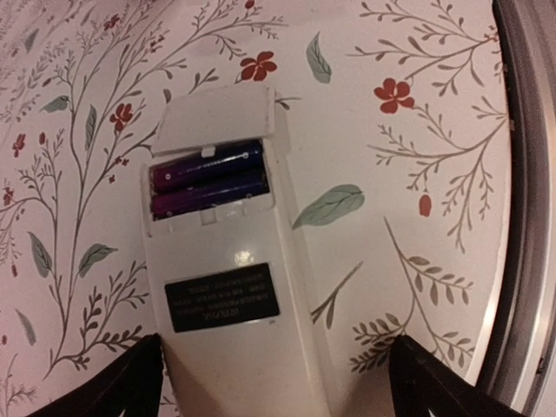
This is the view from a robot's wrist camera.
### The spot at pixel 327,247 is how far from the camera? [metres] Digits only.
0.107

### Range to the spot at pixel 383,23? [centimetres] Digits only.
12.4

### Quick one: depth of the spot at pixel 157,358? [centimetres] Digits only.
8.9

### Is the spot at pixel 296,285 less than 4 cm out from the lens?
No

